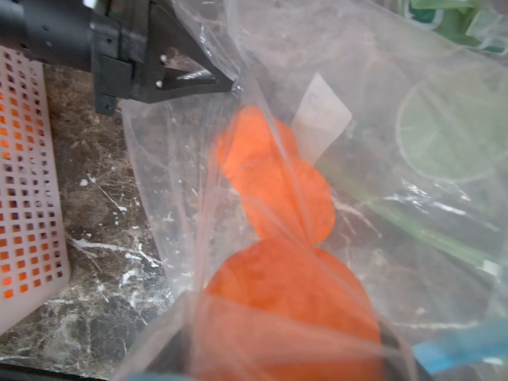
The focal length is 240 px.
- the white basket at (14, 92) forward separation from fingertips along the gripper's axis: 7.5 inches
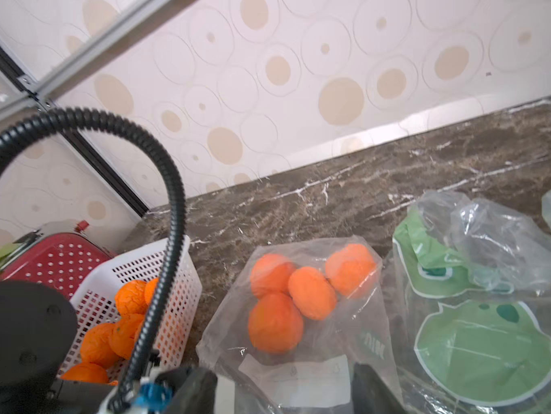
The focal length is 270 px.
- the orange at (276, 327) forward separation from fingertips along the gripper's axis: 7.9 inches
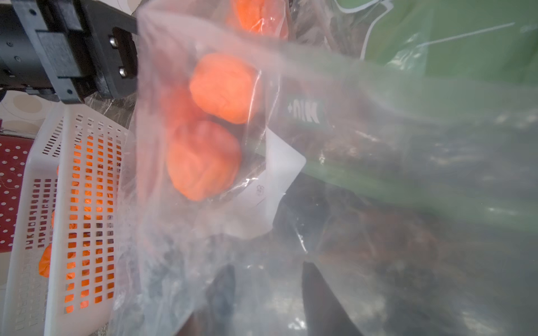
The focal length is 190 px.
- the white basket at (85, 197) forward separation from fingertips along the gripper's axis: 5.6 inches
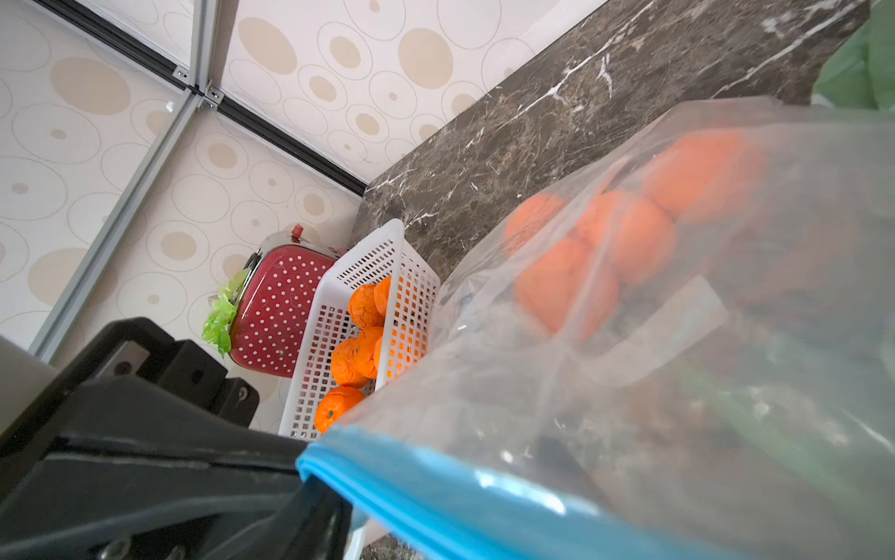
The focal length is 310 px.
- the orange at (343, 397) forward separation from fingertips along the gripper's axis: 10.2 inches
